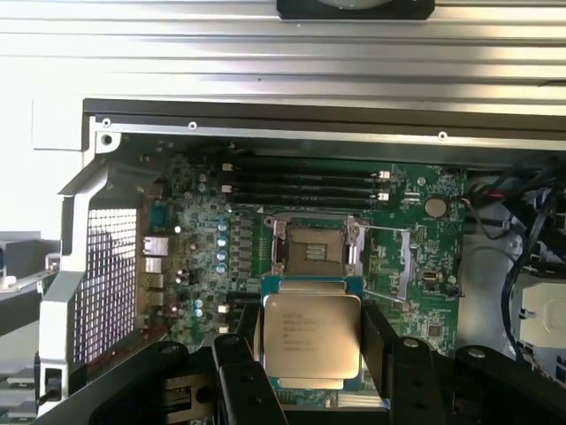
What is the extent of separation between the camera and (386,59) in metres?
0.35

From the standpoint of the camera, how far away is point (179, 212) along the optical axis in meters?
0.35

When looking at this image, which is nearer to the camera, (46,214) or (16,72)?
(46,214)

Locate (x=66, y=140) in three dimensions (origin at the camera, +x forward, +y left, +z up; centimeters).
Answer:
(19.8, 12.4, 4.4)

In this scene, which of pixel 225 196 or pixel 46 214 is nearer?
pixel 46 214

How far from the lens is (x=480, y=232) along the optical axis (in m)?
0.35

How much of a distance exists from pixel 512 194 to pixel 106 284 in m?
0.37

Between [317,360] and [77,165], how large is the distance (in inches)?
6.79

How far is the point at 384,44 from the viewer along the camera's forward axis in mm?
349

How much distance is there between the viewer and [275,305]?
0.438 ft

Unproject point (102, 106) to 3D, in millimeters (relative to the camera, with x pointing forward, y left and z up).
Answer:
(197, 103, 63)

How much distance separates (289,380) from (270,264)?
0.704ft

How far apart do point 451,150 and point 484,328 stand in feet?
0.74

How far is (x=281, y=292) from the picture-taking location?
5.32 inches

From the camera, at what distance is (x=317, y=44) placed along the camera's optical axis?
35.4cm

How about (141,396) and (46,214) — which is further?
(46,214)

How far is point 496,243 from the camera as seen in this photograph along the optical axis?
0.35 meters
